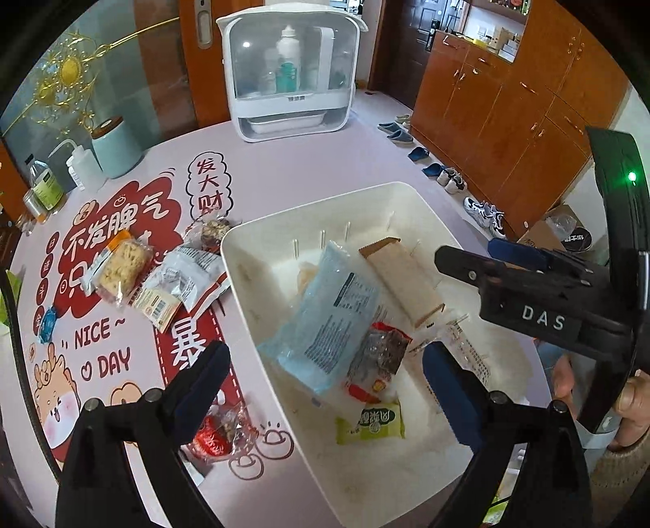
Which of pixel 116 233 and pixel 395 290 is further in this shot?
pixel 116 233

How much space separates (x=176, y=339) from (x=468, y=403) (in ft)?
1.01

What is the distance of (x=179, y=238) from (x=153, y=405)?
33.4 cm

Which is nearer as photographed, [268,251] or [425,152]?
[268,251]

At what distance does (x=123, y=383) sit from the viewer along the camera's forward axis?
8.85 inches

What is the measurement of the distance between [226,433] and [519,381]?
321 mm

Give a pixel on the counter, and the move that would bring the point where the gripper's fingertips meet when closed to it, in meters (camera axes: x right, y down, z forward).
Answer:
[309, 163], offset (-0.026, -0.245, 0.305)

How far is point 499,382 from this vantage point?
0.759ft

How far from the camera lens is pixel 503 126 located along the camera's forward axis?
3.447 ft

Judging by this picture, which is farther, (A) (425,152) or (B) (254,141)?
(A) (425,152)

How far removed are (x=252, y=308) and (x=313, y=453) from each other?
0.18 meters

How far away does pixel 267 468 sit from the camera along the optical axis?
20.5 cm

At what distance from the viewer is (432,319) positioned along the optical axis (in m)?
0.29

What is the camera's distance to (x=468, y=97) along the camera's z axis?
3.840 feet

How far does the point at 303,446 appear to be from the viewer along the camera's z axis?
15.6 cm

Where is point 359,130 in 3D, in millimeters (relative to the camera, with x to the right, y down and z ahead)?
(86, -339, 512)

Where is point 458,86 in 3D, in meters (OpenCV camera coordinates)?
(0.955, -1.336, 1.194)

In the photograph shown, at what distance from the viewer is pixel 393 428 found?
218 mm
